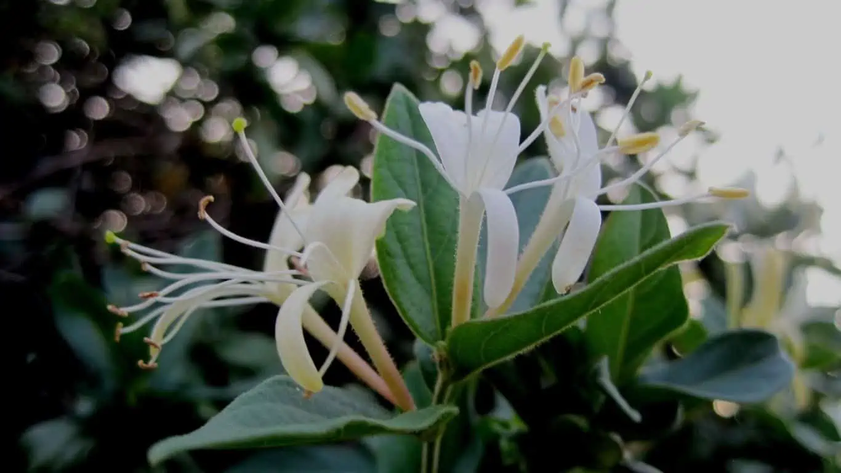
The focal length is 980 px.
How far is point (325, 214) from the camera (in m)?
0.151
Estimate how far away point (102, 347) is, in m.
0.214
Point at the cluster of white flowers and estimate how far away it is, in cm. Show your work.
Pixel: (358, 228)
Edges: (116, 334), (696, 122)
Size in the image = sqrt((696 - 116)^2 + (334 - 122)^2) = 618 px
Actual size: about 9.7 cm
Depth = focal length * actual size / size in the image = 980 * 9.7 / 618 = 15.4 cm
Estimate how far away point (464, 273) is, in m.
0.155
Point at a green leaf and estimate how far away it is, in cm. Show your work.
Pixel: (297, 419)
Edges: (151, 449), (456, 409)
Size in the image = sqrt((456 - 151)^2 + (449 - 409)^2) = 308 px
Actual size: about 4.1 cm
Depth = focal length * actual size / size in the image = 980 * 4.1 / 308 = 13.0 cm
